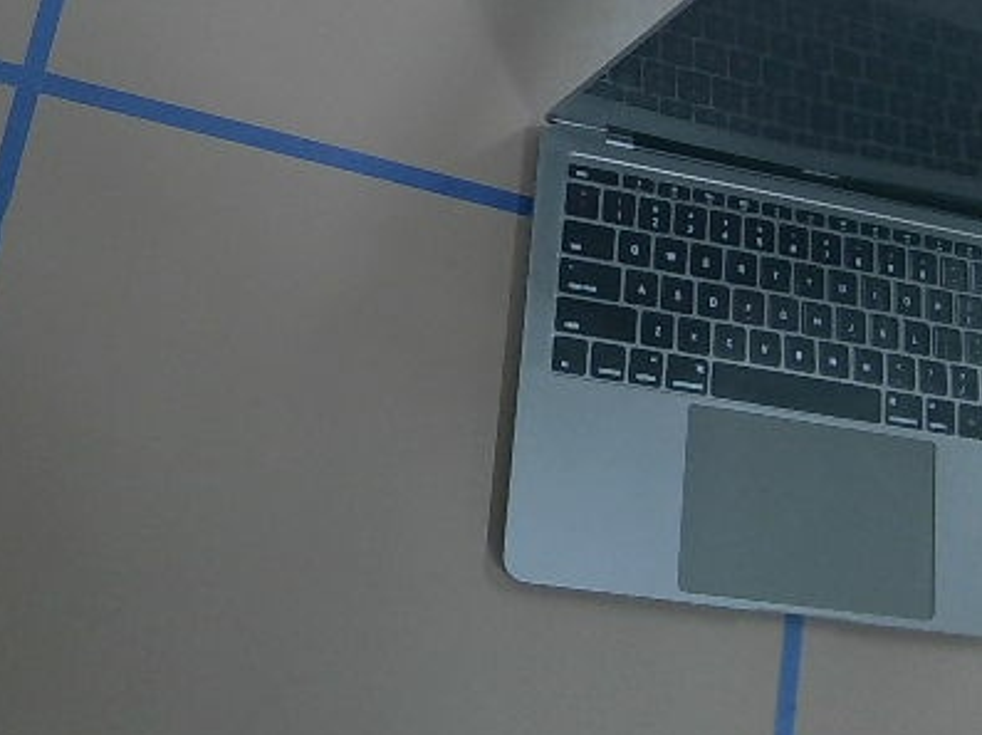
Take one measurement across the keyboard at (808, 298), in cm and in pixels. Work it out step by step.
Real size ≈ 10.4 cm
Edges: (791, 409), (823, 208)
Size in the image = √((823 - 791)² + (409 - 208)²) = 204 px
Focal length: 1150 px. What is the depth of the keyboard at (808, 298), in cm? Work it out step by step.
Depth = focal length × real size / size in the image = 1150 × 10.4 / 204 = 58.6 cm
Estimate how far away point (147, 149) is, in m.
0.517
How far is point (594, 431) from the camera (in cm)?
53.4
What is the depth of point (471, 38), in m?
0.566
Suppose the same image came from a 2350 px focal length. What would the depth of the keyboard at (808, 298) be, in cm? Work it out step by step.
Depth = focal length × real size / size in the image = 2350 × 10.4 / 204 = 119.8 cm
